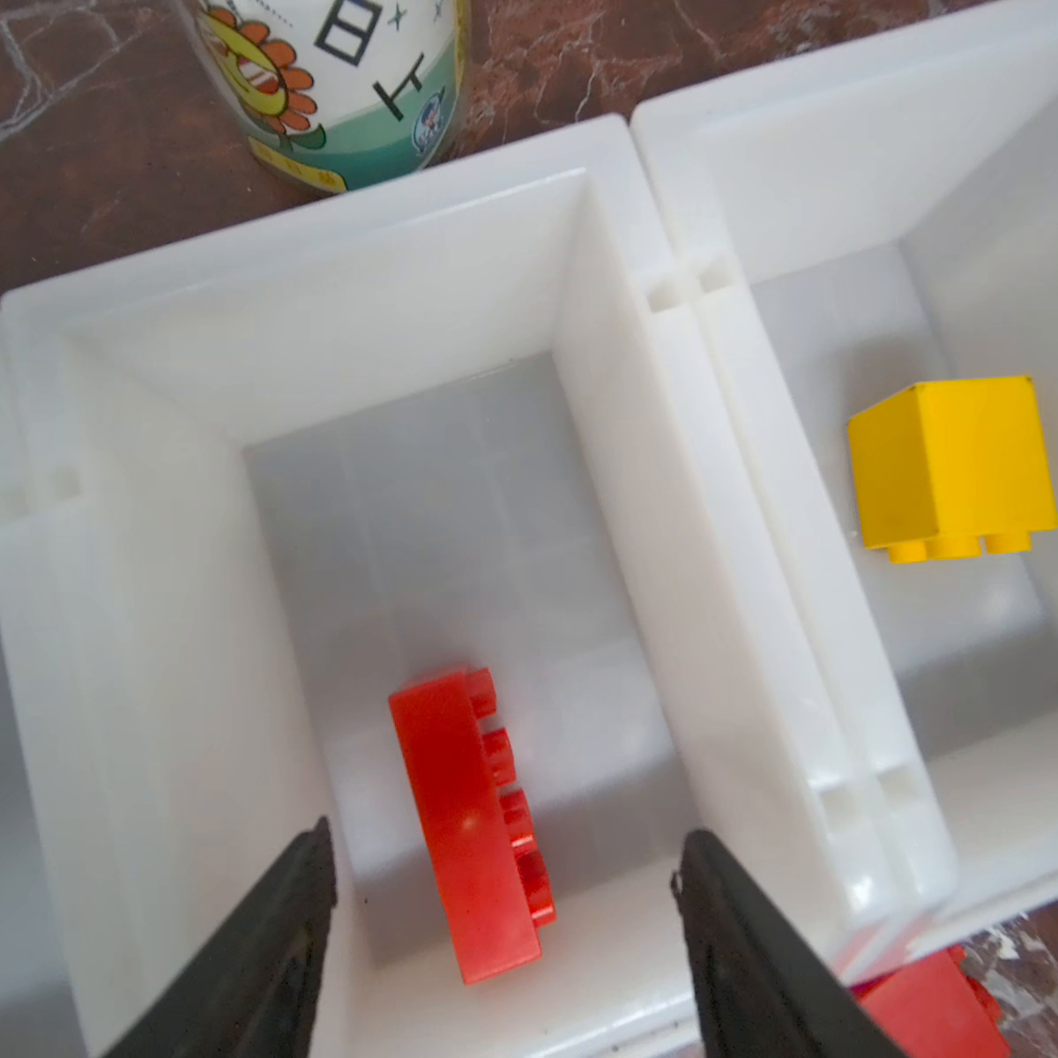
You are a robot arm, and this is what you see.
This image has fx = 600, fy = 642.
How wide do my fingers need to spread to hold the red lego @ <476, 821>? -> 2.6cm
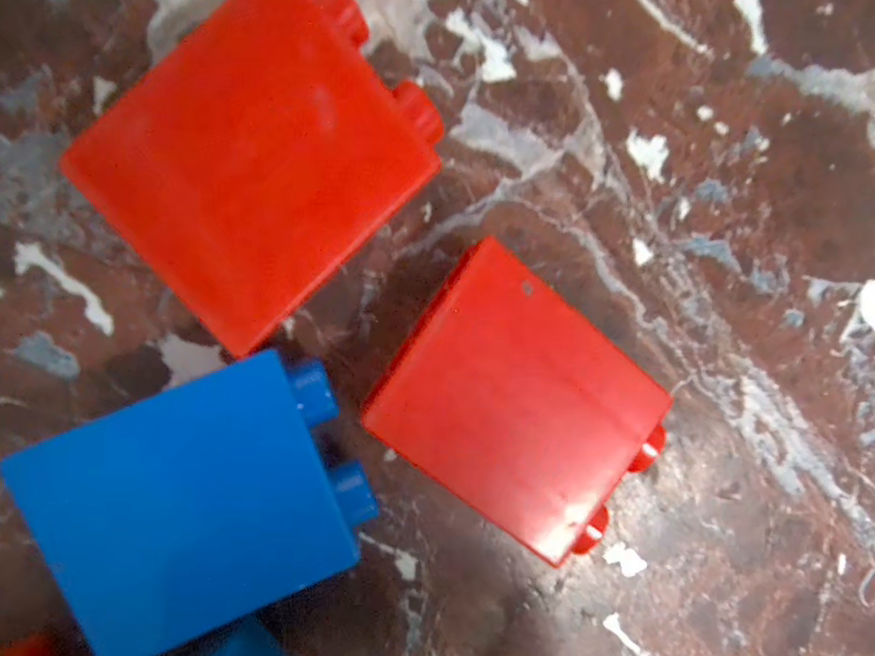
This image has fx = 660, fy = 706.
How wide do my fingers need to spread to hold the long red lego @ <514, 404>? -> 3.8cm
